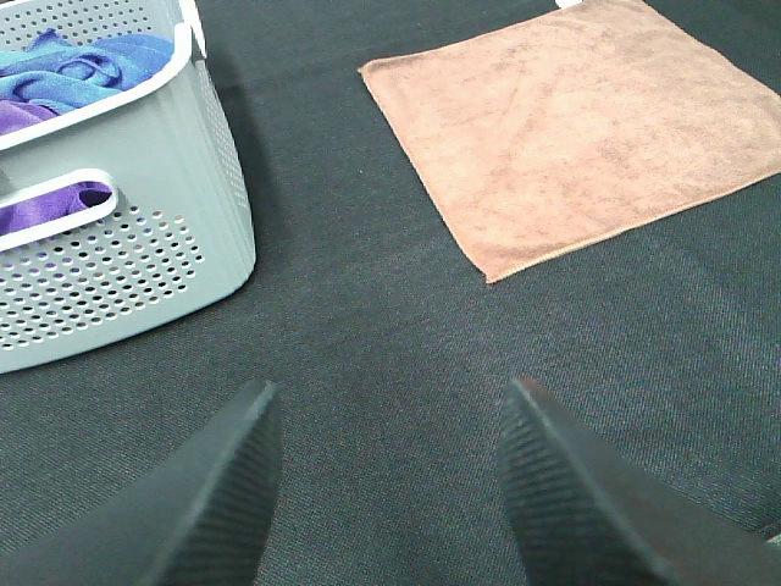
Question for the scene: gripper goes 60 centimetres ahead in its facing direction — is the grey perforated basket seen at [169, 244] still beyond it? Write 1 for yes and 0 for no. 0
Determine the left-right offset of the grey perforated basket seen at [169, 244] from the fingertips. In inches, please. 5.5 inches to the left
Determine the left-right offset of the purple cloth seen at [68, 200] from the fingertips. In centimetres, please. 18.2 centimetres to the left
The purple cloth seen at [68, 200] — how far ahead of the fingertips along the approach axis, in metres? ~0.244 metres
